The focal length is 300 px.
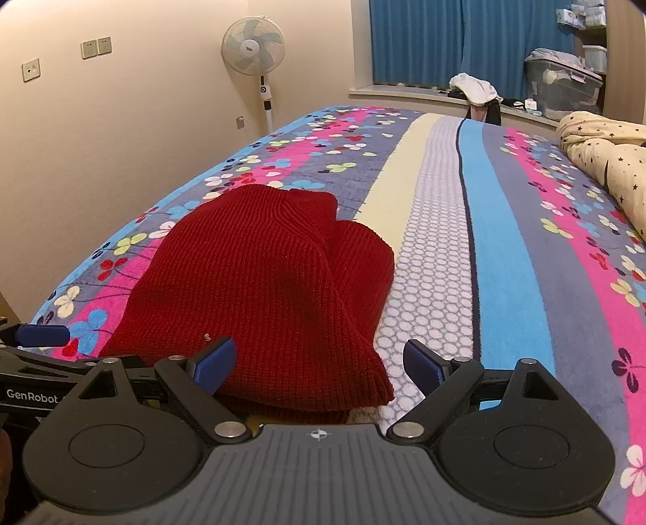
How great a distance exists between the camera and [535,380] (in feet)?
0.236

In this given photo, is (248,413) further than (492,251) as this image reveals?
No

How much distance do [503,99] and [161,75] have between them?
7.364 ft

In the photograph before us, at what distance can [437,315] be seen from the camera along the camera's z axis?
0.313 metres

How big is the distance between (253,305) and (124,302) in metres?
0.242

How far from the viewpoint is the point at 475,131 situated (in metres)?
1.079

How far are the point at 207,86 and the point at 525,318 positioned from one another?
6.618 ft

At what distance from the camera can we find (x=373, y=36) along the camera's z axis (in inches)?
78.89

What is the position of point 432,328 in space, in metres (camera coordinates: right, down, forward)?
(0.119, 0.061, 0.299)

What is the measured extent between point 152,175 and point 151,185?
0.056 meters

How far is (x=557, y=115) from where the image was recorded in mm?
1402

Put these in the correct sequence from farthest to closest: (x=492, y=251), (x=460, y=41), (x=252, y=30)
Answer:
(x=460, y=41) → (x=252, y=30) → (x=492, y=251)

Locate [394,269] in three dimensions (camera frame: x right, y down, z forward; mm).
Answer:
(96, -2, 381)

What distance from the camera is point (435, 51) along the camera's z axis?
1896mm

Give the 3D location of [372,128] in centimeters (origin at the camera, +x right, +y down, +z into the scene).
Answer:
(19.6, -52.8, 103.2)

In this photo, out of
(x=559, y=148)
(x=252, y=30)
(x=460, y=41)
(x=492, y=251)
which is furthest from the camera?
(x=460, y=41)

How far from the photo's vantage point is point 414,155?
2.539 ft

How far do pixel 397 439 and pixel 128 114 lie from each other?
5.425 feet

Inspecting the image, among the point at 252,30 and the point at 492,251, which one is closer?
the point at 492,251

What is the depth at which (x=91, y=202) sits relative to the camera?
1.086 metres

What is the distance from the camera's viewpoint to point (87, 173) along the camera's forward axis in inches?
40.08

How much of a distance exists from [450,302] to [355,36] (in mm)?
2131

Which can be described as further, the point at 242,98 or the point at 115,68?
the point at 242,98
